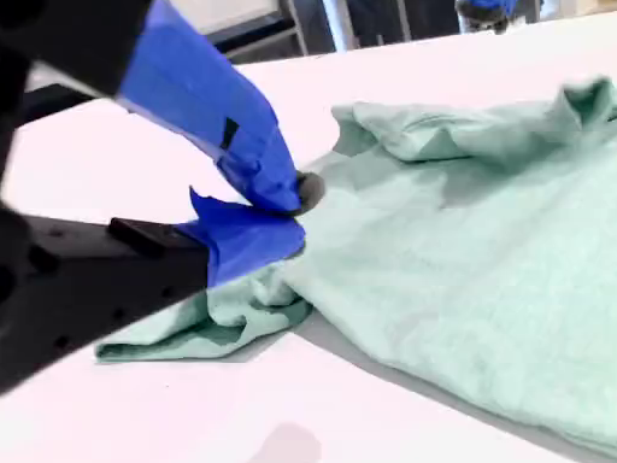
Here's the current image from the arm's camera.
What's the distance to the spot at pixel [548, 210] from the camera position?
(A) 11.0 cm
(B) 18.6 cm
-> B
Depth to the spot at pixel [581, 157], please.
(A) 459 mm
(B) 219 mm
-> B
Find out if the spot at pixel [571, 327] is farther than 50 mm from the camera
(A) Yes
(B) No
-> A
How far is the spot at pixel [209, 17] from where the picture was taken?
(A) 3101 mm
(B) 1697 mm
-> B
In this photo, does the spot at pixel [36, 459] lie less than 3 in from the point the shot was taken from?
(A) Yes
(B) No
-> B
